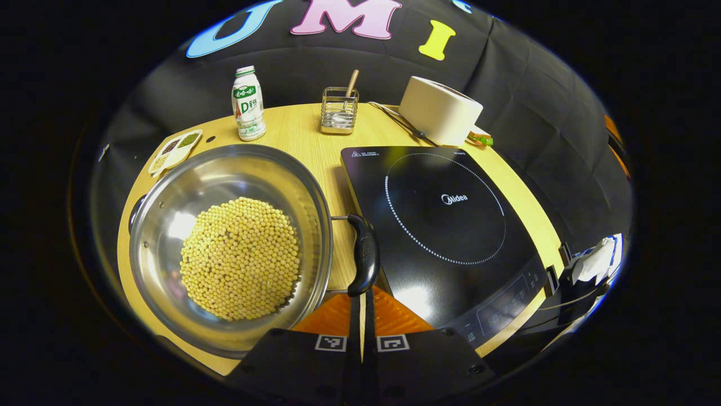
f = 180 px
Distance of the spot at (x=449, y=128) from the lens? I need it in centimeters. -> 33.9 cm
Distance of the milk bottle at (x=248, y=110) from the lens? I need it in centimeters. -> 26.3 cm
Distance of the black induction cooktop at (x=445, y=214) from the lens? I need it in centimeters. -> 20.1 cm
Distance of the white toaster at (x=439, y=110) from the lens? I need it in centimeters. -> 32.3 cm
